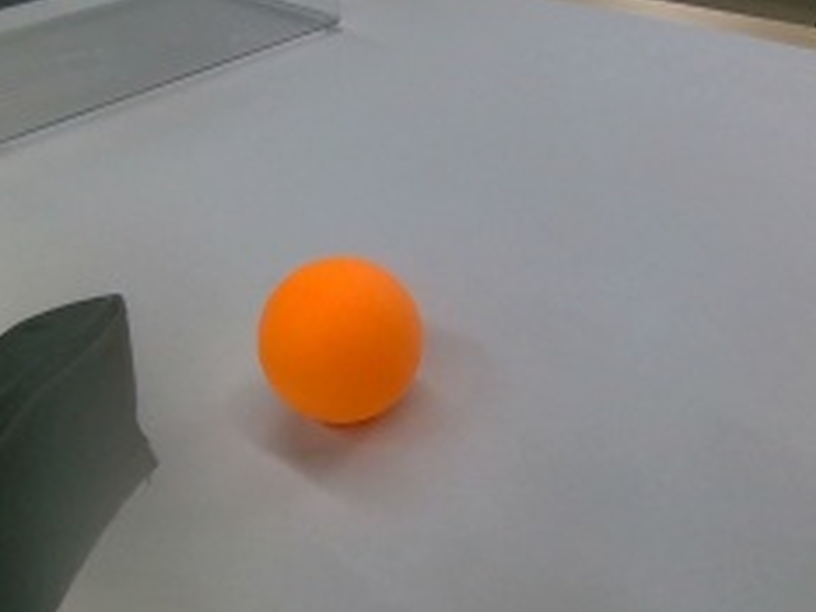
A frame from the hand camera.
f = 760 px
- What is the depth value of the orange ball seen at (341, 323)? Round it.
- 17 cm
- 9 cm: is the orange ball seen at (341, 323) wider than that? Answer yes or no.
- no
